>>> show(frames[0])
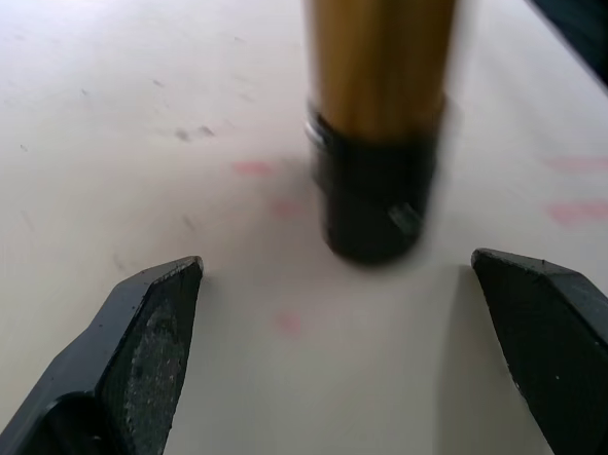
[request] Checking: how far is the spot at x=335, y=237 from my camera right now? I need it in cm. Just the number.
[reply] 10.7
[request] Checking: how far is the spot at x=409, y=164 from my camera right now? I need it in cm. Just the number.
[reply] 8.6
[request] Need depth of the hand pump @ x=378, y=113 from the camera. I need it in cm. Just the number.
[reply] 7.6
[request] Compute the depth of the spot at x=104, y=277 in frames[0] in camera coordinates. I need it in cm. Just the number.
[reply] 10.6
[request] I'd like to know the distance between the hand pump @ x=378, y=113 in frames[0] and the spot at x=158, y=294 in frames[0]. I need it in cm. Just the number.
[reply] 5.3
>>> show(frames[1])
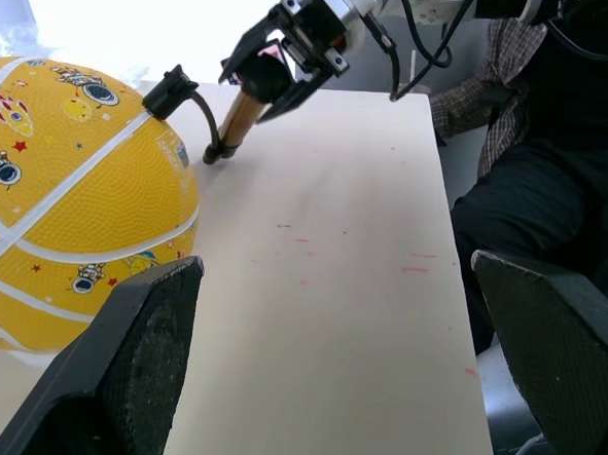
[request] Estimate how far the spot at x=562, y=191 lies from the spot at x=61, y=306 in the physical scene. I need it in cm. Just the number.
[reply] 89.6
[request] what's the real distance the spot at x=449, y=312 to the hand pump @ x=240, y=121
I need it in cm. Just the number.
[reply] 26.1
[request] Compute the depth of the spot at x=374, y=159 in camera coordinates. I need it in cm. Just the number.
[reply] 49.2
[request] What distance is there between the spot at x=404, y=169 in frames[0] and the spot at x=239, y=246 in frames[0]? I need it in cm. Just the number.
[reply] 5.0
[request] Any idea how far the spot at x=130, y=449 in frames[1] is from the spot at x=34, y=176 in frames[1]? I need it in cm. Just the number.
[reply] 16.2
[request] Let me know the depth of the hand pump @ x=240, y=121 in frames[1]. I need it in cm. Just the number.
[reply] 40.1
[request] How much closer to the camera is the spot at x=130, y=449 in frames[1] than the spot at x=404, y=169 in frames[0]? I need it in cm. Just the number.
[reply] 2.4
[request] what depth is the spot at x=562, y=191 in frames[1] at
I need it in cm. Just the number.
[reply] 81.0
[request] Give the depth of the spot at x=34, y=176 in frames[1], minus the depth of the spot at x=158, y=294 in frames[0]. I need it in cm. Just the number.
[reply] 10.7
